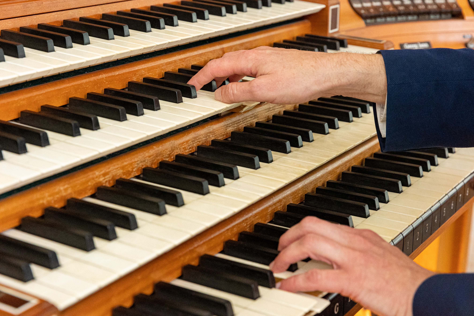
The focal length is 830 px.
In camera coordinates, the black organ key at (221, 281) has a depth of 77 centimetres.
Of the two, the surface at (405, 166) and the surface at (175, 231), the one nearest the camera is the surface at (175, 231).
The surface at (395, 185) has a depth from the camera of 98 centimetres.
